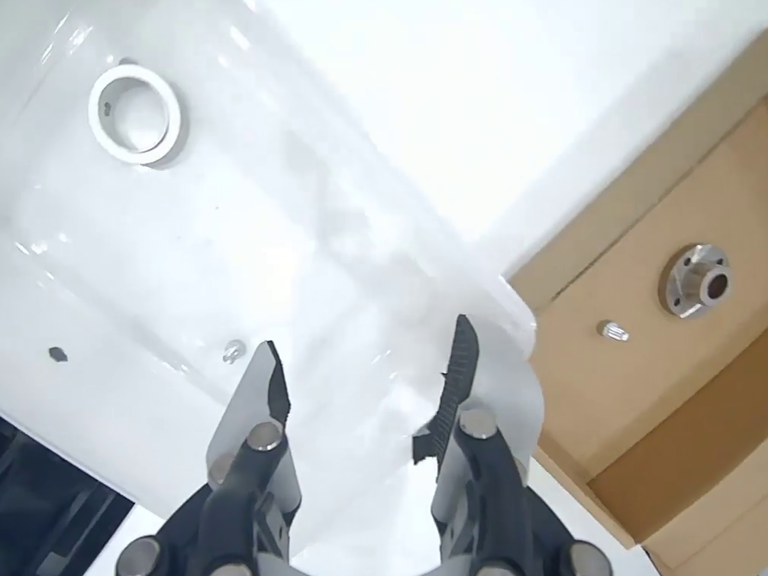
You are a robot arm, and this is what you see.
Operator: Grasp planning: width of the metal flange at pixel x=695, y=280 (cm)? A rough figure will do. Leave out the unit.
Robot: 5
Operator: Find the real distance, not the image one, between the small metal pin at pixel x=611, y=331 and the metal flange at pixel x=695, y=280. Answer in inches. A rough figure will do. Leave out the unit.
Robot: 3
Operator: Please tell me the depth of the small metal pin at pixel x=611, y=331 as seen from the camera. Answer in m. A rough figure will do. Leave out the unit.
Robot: 0.28
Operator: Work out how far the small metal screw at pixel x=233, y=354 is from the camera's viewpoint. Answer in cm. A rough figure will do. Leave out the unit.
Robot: 26
